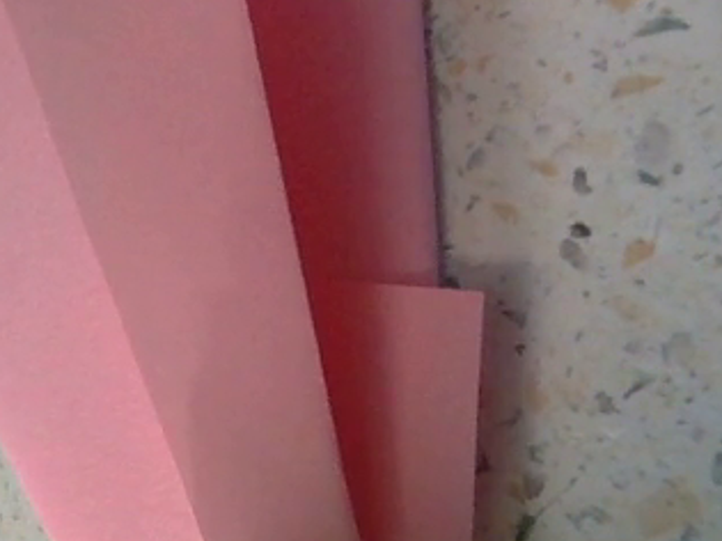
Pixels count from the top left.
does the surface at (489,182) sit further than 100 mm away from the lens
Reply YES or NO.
NO
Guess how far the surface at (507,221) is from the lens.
83 mm
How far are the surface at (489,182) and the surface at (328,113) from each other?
17 mm
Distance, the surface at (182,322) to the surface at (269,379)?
14 mm
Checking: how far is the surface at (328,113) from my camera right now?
89 mm
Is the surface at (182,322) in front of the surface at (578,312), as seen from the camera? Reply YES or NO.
NO
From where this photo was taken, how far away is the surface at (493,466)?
82 mm
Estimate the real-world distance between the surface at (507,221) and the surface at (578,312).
10 mm
